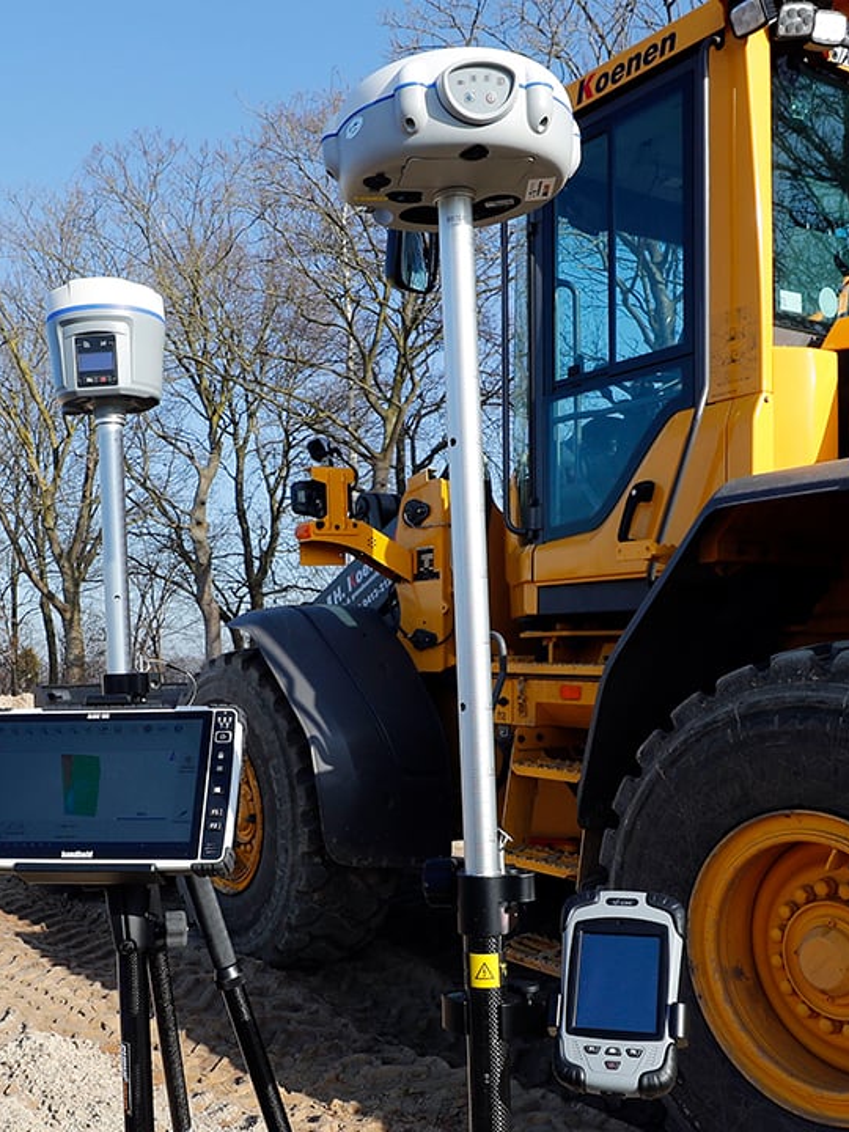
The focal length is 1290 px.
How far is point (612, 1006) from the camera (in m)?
1.912
